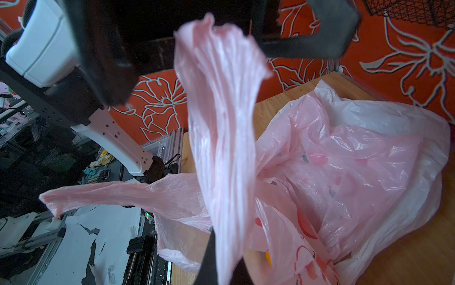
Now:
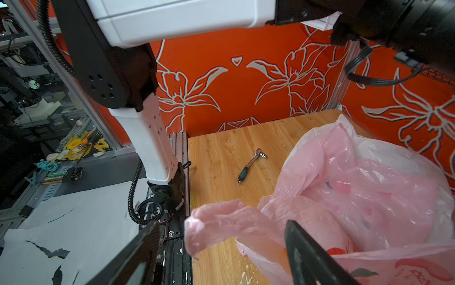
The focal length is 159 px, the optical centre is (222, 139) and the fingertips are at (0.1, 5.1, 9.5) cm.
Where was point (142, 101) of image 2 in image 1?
[88, 117]
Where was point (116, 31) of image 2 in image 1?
[34, 78]
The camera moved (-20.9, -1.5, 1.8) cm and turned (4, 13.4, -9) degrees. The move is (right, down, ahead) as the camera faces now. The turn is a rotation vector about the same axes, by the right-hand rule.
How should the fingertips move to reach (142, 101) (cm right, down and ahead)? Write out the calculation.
Match in image 1: (88, 117)
Lens distortion: small
Corrected for the turn = (88, 117) rotated by (-4, -13.4, 9) degrees = (16, 94)
Disparity in x = 16 − 142 = -126 px
Pixels from centre = 16 − 222 = -206 px
Depth = (focal length × move right − pixels from centre × move ahead) / disparity = (159 × (-20.9) − (-206) × 1.8) / (-126) = (-3323.1 − (-370.8)) / (-126) = -2952.3 / (-126) = 23.4 cm
Right of the camera ≈ -11.8 cm
Down from the camera ≈ -5.1 cm
From the fingertips = (right, down, depth) − fingertips = (-11.8, -5.1, 23.4) − (0.1, 5.1, 9.5) = (-11.9, -10.2, 13.9) cm
Would closing now pinch that exact spot? no
